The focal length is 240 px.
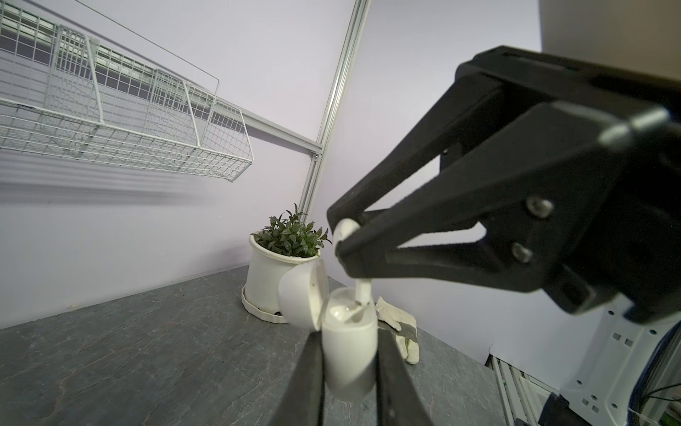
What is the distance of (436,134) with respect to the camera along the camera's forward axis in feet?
0.278

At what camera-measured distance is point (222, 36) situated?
47.9cm

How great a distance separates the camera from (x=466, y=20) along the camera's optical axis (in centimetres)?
72.9

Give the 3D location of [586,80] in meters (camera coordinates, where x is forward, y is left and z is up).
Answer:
(0.067, -0.068, 0.034)

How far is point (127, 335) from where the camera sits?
38.2 centimetres

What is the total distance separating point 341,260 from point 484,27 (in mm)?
918

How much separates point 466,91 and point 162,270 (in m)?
0.660

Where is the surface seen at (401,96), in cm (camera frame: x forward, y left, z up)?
(80.4, -19.5, 35.9)

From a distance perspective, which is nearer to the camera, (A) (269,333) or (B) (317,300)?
(B) (317,300)

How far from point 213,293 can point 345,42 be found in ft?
2.795

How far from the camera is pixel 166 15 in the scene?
391 millimetres

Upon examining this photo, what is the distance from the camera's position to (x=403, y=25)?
80.2 cm

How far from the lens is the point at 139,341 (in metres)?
0.378

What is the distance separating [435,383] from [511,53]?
59.1 centimetres

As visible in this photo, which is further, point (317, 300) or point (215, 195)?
point (215, 195)

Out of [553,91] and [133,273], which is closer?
[553,91]

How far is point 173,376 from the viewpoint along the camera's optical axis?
0.346 metres

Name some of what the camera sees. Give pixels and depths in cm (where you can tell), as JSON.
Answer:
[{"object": "white earbud", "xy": [361, 294]}, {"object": "white charging case", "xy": [347, 332], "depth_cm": 7.7}]
